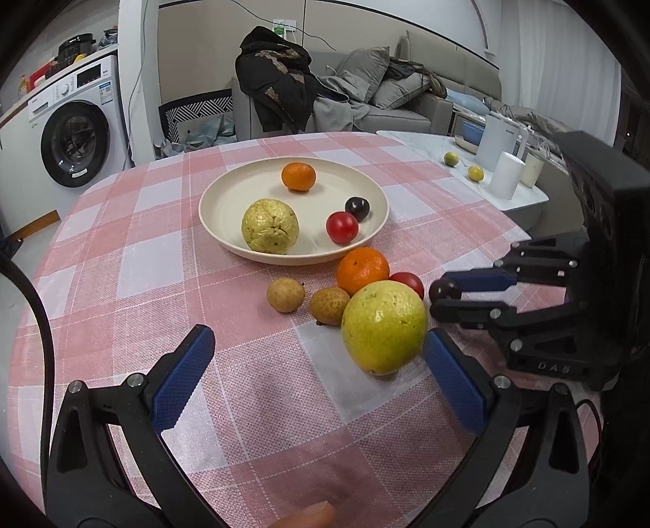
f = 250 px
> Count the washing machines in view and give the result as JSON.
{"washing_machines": 1}
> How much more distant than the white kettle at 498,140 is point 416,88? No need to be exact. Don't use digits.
sixty-one centimetres
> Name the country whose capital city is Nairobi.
Nairobi is the capital of Kenya.
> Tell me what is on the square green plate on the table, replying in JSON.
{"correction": "The plate is round and cream-coloured, not square and green.", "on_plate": ["small orange citrus fruit", "yellowish-green wrinkled round fruit", "red cherry tomato-like fruit", "dark round fruit"]}
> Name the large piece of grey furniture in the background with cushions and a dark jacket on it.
It is a sofa.
